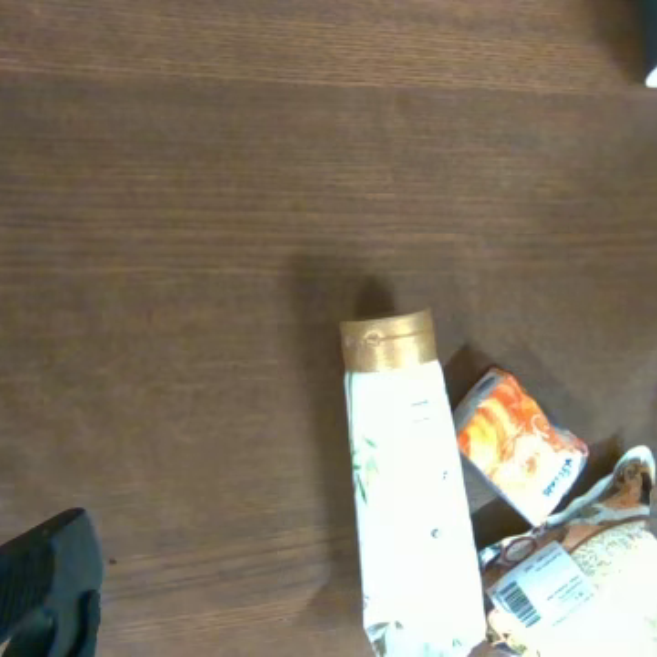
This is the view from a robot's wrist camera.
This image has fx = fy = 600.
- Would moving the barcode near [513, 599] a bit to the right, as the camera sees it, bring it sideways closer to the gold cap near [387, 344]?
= no
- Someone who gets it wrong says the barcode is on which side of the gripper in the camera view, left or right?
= left
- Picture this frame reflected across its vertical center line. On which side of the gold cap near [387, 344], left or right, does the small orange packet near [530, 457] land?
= left
